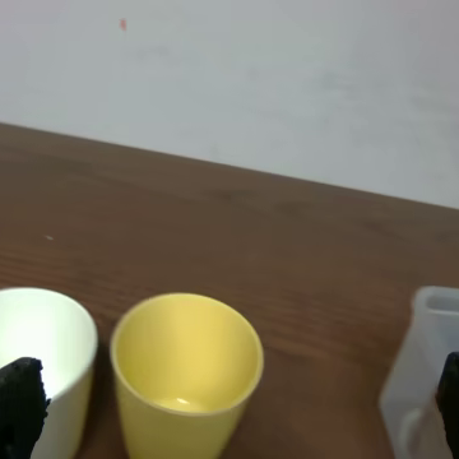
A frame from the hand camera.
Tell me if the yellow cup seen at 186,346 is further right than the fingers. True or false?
False.
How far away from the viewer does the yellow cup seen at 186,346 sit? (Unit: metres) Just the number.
0.249
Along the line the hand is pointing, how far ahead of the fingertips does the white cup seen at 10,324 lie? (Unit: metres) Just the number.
0.108
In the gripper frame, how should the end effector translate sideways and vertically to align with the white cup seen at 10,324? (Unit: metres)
left 0.121; down 0.073
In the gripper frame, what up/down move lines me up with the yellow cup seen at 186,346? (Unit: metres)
down 0.100
